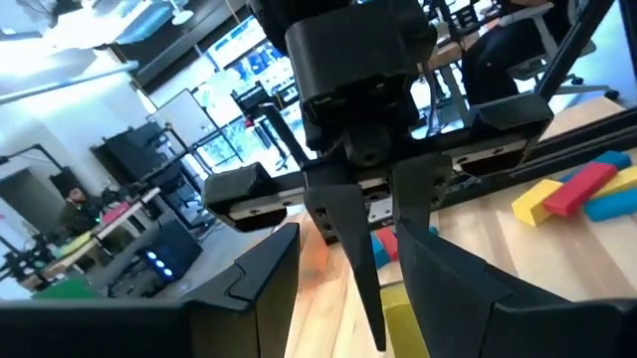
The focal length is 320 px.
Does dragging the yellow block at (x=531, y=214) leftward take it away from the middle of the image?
no
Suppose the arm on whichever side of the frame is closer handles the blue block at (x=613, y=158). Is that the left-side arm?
no
